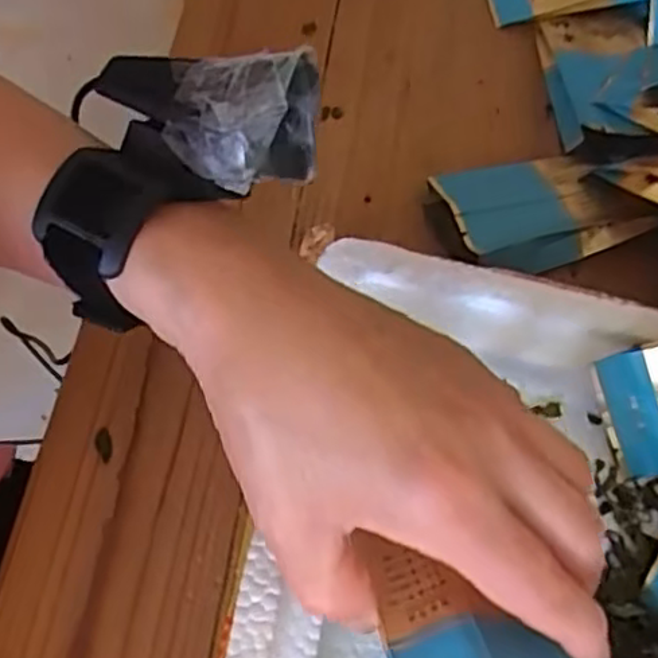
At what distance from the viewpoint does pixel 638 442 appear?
33.7 cm

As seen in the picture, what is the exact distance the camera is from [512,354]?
0.34m

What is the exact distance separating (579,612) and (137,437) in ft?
0.62

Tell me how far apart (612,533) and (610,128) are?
0.21 m

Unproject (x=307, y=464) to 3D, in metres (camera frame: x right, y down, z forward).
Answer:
(-0.006, 0.037, 0.224)

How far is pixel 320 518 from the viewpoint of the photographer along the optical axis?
0.755ft

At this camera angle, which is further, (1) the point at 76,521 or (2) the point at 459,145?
(2) the point at 459,145

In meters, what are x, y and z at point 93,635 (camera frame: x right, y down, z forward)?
(-0.089, 0.115, 0.309)

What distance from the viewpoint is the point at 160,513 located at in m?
0.33

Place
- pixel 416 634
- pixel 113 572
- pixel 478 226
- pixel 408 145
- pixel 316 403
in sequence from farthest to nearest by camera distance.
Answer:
pixel 408 145 → pixel 478 226 → pixel 113 572 → pixel 416 634 → pixel 316 403

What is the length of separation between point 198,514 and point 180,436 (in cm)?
3.3

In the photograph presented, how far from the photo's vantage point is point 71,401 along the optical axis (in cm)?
34.9

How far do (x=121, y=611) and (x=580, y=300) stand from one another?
219mm

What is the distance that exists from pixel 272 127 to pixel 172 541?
0.18m

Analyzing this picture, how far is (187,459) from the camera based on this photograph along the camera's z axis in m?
0.34

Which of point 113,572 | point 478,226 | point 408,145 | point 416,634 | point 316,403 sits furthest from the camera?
point 408,145

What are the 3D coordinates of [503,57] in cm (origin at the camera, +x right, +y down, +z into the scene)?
(10.2, -16.0, 47.8)

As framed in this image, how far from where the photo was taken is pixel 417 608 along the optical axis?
0.848ft

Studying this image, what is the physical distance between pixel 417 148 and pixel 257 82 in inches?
8.49

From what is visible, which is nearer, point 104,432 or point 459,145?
point 104,432

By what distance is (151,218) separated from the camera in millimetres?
235

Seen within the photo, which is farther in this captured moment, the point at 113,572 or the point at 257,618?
the point at 113,572

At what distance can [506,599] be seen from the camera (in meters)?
0.23
